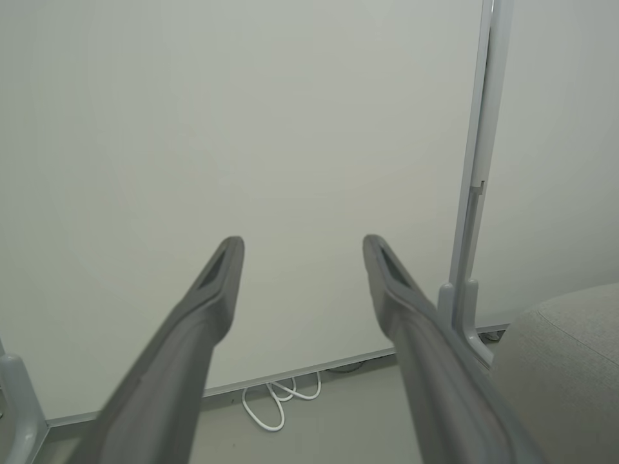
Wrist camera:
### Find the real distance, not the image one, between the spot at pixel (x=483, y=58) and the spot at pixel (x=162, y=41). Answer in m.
approx. 0.642 m

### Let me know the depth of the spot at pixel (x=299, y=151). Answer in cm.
approx. 61.5 cm

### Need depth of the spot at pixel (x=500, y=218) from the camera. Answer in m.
approx. 0.807 m

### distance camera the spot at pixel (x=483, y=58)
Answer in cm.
approx. 65.8 cm

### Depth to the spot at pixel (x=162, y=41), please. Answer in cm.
approx. 49.9 cm

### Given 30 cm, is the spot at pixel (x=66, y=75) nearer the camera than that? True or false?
false

